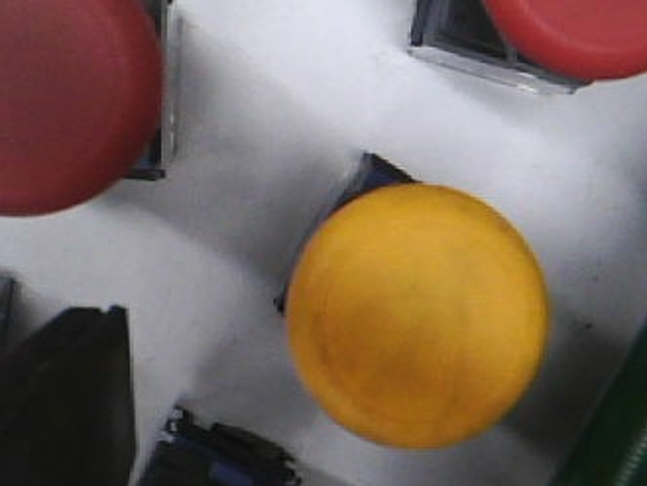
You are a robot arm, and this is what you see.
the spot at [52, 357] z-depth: 9.9 centimetres.
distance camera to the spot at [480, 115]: 21.2 centimetres.
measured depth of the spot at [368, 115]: 21.0 centimetres.
